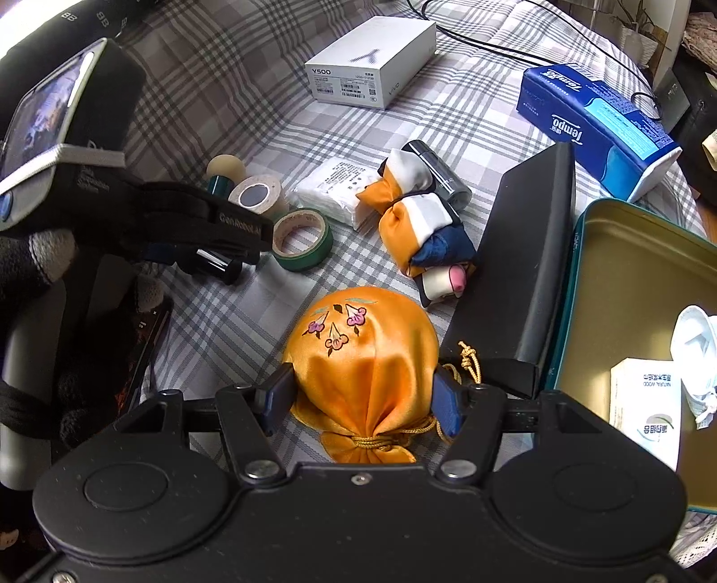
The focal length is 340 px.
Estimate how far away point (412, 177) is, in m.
0.20
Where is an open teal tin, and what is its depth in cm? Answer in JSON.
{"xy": [637, 287], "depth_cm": 19.1}
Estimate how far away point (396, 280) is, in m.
0.23
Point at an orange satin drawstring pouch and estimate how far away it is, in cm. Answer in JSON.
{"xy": [363, 354], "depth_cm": 11.8}
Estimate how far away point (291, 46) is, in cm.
31.4
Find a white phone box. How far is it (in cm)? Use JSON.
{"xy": [372, 63], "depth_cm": 27.8}
